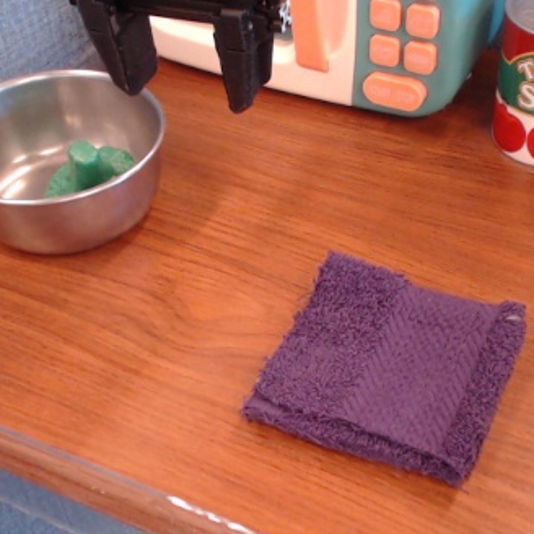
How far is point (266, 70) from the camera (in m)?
0.43
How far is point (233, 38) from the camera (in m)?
0.40
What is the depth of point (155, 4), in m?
0.41
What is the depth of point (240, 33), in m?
0.39
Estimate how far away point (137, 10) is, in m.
0.42
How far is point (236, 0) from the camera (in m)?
0.39
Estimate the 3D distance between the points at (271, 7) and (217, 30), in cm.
2.3
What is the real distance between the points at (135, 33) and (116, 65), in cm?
1.8
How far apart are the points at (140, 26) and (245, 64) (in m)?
0.07
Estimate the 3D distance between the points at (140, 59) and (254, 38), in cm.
7.1
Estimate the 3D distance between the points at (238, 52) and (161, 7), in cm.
4.1
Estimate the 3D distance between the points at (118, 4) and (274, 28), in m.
0.07
